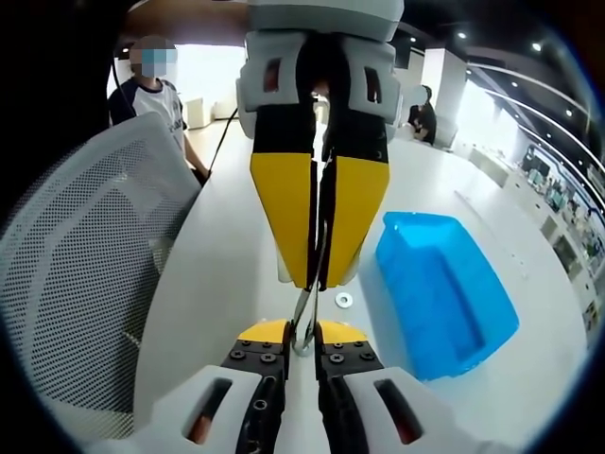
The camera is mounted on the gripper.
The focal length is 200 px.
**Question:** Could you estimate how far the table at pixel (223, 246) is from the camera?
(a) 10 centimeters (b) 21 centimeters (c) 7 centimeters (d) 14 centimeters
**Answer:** b

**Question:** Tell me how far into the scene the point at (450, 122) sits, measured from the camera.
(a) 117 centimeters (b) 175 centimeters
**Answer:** b

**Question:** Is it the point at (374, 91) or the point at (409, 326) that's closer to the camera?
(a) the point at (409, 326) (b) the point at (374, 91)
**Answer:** b

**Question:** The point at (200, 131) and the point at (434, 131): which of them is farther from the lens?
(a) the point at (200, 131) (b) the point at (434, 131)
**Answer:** a

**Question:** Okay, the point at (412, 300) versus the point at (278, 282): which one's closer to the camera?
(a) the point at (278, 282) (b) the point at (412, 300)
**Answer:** b

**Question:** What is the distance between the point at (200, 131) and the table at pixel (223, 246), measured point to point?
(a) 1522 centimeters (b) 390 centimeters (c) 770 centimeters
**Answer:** b

